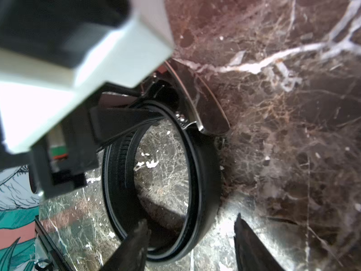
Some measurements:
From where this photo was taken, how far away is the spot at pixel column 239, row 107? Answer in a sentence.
The range from the camera to the spot at pixel column 239, row 107 is 11.8 cm.
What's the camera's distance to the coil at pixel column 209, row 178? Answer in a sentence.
The estimated depth of the coil at pixel column 209, row 178 from the camera is 11.1 cm.
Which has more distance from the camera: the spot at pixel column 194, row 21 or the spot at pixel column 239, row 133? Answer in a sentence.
Comparing how far the spot at pixel column 239, row 133 and the spot at pixel column 194, row 21 are from the camera, the farther is the spot at pixel column 194, row 21.
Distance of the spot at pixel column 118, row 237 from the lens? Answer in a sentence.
The spot at pixel column 118, row 237 has a depth from the camera of 15.5 cm.
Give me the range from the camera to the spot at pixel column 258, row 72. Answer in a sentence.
The depth of the spot at pixel column 258, row 72 is 11.0 cm.
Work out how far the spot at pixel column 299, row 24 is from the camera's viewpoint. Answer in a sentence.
The picture puts the spot at pixel column 299, row 24 at a depth of 9.6 cm.
